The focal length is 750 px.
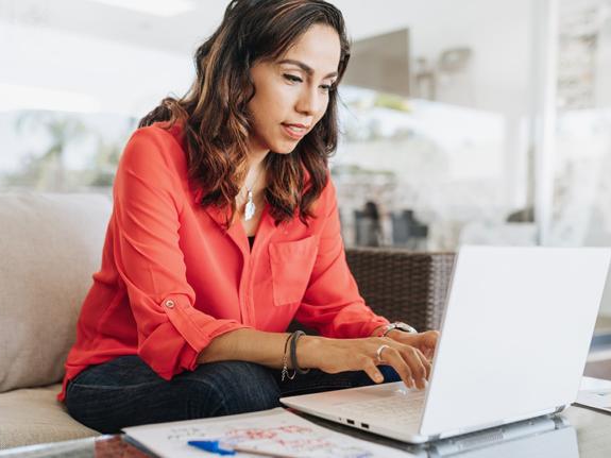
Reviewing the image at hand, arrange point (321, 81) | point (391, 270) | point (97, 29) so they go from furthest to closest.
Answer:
1. point (97, 29)
2. point (391, 270)
3. point (321, 81)

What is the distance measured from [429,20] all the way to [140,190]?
3.09 meters

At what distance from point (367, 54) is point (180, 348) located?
3.16 meters

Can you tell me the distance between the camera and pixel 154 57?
9.83 ft

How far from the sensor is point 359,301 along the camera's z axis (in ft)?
5.53

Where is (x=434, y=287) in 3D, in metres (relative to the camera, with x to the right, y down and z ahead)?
(0.32, 0.15, 1.91)

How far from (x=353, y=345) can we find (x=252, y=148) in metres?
0.57

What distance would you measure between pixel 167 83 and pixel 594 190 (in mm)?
2293

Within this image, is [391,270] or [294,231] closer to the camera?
[294,231]

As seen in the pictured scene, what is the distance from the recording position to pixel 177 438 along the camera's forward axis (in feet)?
2.86

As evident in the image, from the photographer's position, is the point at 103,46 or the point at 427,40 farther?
the point at 427,40

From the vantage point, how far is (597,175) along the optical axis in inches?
155

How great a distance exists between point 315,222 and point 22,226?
656 mm

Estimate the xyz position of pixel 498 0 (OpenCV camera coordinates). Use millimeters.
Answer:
(1032, -1220, 4035)

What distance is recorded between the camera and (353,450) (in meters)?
0.87

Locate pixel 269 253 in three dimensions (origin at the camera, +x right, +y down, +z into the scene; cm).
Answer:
(-7, 5, 155)

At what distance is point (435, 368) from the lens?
87 centimetres

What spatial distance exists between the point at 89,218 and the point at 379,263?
0.78 metres

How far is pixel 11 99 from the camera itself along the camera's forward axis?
2600mm

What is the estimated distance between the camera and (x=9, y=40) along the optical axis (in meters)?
2.59

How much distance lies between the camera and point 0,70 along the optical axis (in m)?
2.58

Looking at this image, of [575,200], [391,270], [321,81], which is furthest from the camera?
[575,200]

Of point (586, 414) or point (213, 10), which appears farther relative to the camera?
point (213, 10)
